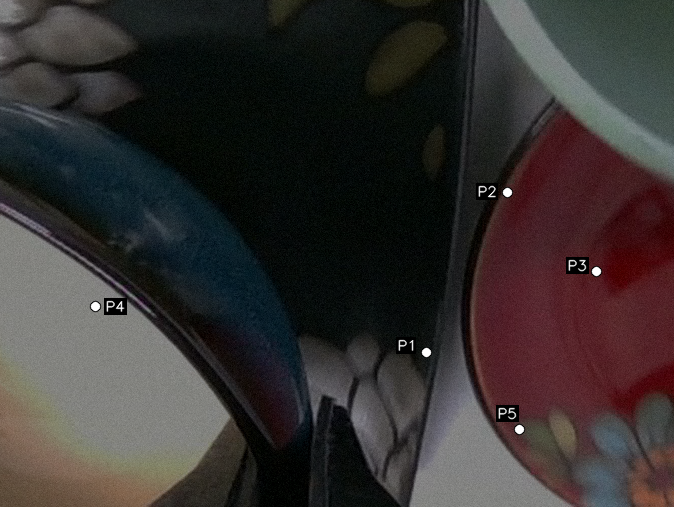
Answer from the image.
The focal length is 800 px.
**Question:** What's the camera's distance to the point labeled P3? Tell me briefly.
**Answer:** 7.1 in from the camera.

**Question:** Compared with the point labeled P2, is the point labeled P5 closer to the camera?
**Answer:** Nope.

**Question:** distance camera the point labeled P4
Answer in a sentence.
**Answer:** It's 6.6 in away.

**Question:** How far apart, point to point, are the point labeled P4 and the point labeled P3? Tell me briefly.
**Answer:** Somewhere around 4.4 in.

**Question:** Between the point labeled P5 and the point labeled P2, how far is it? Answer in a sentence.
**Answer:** They're about 2.6 in apart.

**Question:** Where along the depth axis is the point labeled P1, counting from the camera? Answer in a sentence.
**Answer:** The point labeled P1 sits about 7.3 in away.

